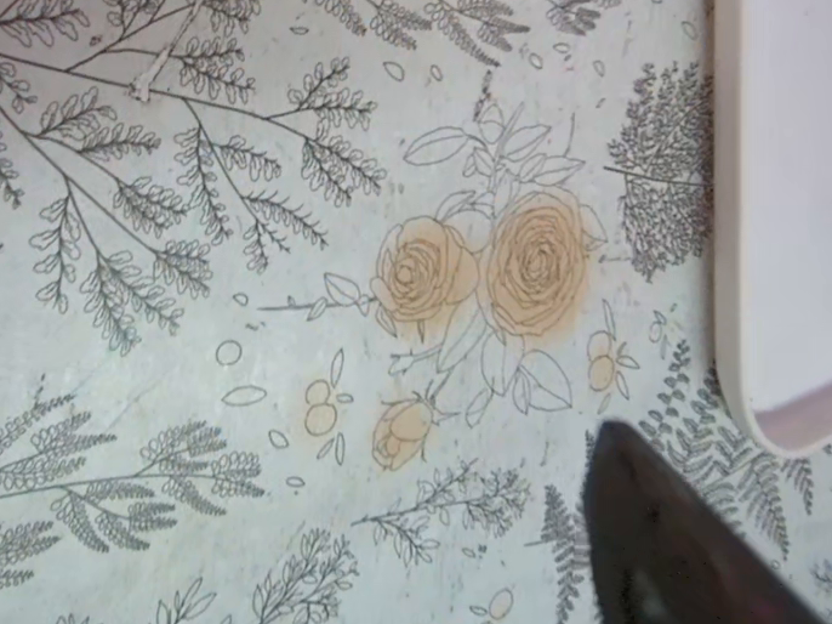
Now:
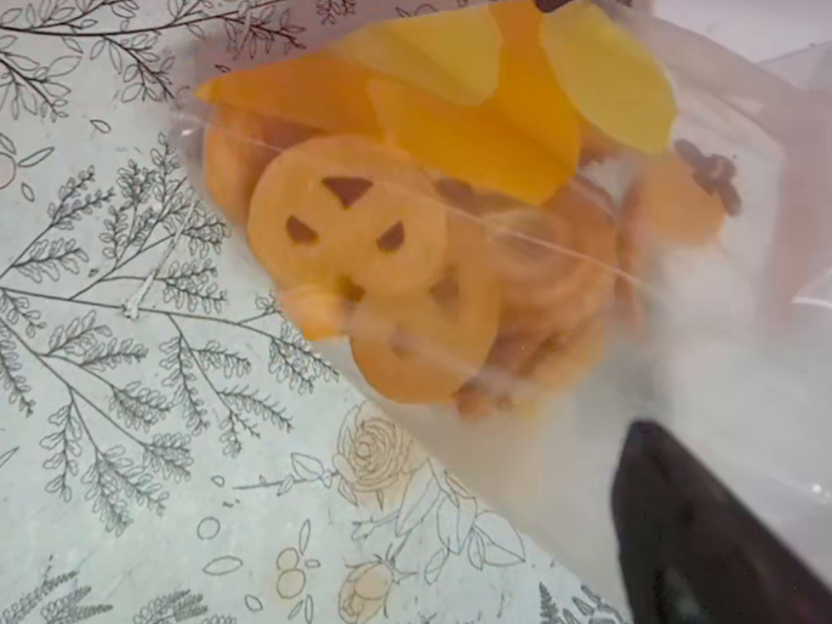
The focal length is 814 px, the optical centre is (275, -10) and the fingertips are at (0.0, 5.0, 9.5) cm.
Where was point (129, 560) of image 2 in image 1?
[136, 384]
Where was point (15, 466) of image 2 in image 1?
out of view
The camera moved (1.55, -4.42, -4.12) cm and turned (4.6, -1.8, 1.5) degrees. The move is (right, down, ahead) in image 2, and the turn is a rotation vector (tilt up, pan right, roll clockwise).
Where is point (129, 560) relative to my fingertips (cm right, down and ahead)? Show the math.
In image 1: (136, 384)
Lens distortion: small, but non-square pixels can throw off triangulation
Depth: about 21.4 cm
Right of the camera: about -3.8 cm
Down from the camera: about 14.0 cm
From the fingertips = (right, down, depth) - fingertips = (-3.8, 14.0, 21.4) - (0.0, 5.0, 9.5) = (-3.8, 9.0, 11.9) cm
Between the fingers? no
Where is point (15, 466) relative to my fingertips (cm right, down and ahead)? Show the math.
In image 1: out of view, so can't triangulate
Depth: about 20.3 cm
Right of the camera: about -6.5 cm
Down from the camera: about 11.1 cm
From the fingertips = (right, down, depth) - fingertips = (-6.5, 11.1, 20.3) - (0.0, 5.0, 9.5) = (-6.5, 6.1, 10.8) cm
Between the fingers? no
